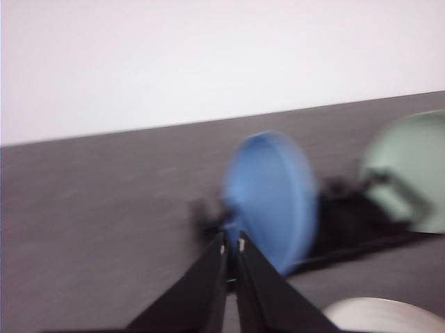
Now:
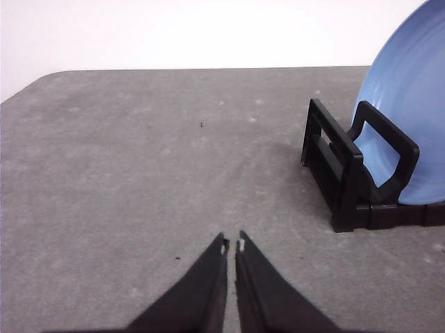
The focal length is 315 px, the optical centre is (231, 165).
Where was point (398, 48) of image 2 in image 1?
[240, 158]
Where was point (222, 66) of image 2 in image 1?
[128, 128]
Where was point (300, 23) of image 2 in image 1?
[189, 89]
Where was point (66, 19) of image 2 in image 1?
out of view
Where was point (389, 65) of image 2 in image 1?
[237, 168]
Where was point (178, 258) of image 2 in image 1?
out of view
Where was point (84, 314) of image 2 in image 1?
out of view
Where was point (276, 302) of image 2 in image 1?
on the gripper
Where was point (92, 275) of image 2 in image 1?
out of view
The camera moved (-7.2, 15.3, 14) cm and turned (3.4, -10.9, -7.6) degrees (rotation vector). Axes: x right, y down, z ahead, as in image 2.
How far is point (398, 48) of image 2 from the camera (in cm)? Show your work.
Same point in image 1: (240, 158)
Lens distortion: small
Without the rotation = (240, 158) rotated by (-3.4, 10.9, 7.6) degrees = (301, 182)
Shift in y = 182 - 48 = 134 px
Pixels from centre = 182 - 165 = 17 px
Depth = (focal length * move down - pixels from centre * move ahead) / shift = (315 * 15.3 - 17 * 14) / 134 = (4819.5 - 238) / 134 = 4581.5 / 134 = 34.2 cm
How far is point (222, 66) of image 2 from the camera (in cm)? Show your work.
Same point in image 1: (128, 128)
Lens distortion: small
Without the rotation = (128, 128) rotated by (-3.4, 10.9, 7.6) degrees = (196, 139)
Shift in y = 139 - 66 = 73 px
Pixels from centre = 139 - 165 = -26 px
Depth = (focal length * move down - pixels from centre * move ahead) / shift = (315 * 15.3 - (-26) * 14) / 73 = (4819.5 - (-364)) / 73 = 5183.5 / 73 = 71.0 cm
